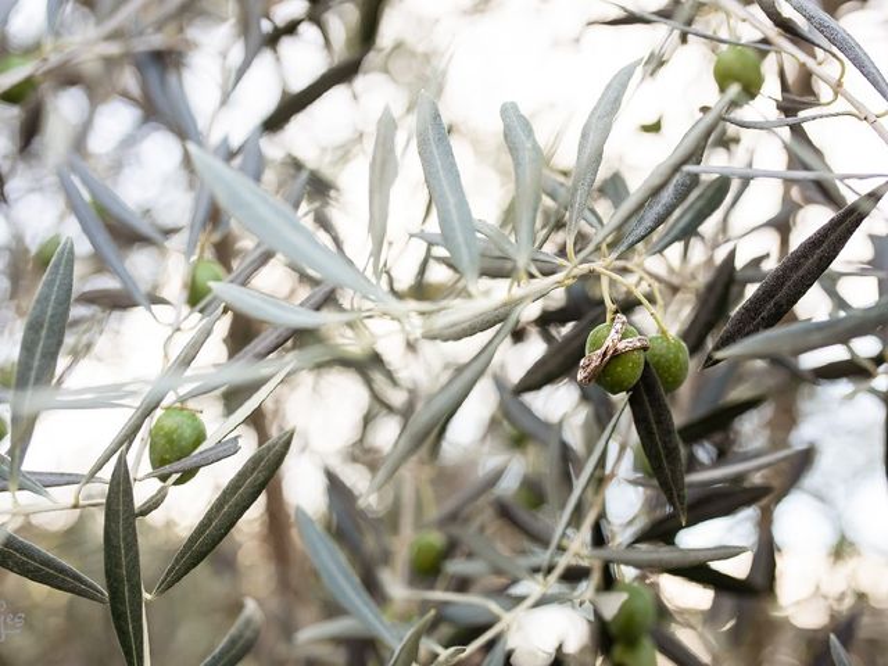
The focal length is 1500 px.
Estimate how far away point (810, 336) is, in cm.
32.1
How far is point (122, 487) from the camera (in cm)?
35.4
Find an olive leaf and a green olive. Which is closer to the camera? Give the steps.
Olive leaf: pixel (40, 353), depth ≈ 34.8 cm
Green olive: pixel (175, 439), depth ≈ 40.7 cm
Depths: 34.8 < 40.7
Answer: olive leaf
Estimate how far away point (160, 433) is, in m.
0.407
